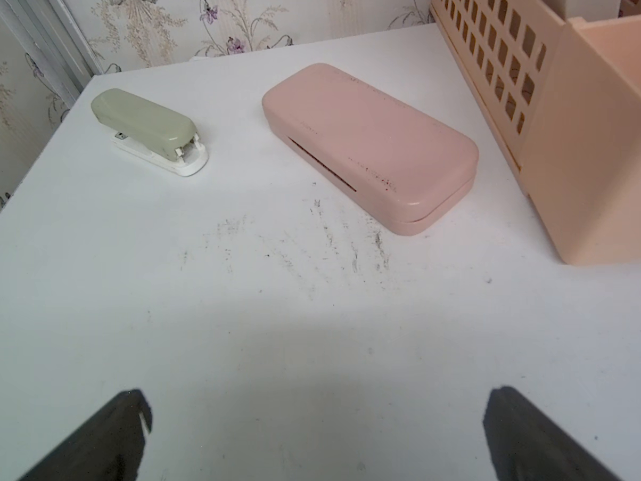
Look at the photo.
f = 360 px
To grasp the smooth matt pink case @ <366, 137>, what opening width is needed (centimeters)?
To fit around the smooth matt pink case @ <366, 137>, the fingers should spread 7.2 cm.
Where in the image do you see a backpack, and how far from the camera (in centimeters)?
This photo doesn't show any backpack.
